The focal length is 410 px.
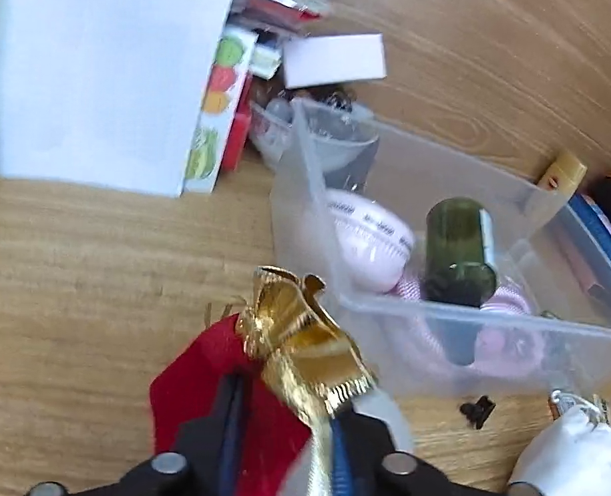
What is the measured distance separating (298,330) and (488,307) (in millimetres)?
170

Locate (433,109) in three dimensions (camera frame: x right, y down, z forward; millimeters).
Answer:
(127, -139, 378)

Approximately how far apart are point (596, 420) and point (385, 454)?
0.17 m

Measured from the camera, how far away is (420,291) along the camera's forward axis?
0.21 meters

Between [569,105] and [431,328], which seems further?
[569,105]

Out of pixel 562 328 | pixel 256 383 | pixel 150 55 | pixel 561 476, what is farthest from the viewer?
pixel 150 55

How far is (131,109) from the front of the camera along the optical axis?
208 mm

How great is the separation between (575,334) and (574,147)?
37.1cm

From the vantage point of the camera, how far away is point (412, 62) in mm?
343

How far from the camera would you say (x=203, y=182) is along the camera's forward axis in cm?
26.1

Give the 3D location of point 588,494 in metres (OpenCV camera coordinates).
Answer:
(0.141, 0.115, 0.137)

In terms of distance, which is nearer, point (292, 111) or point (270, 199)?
point (292, 111)

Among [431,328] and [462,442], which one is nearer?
[431,328]

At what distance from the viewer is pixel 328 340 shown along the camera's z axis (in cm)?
11.0

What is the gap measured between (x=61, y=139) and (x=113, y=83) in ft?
0.16

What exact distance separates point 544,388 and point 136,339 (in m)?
0.25

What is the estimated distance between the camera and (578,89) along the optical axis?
374mm

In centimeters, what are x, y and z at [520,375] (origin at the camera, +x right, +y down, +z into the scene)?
(12.5, 7.1, 20.5)

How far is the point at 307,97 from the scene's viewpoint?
0.27 m

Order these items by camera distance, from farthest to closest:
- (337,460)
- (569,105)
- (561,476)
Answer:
(569,105)
(561,476)
(337,460)

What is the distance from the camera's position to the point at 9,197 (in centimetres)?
20.0

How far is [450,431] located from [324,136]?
195mm

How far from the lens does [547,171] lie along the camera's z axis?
0.43m
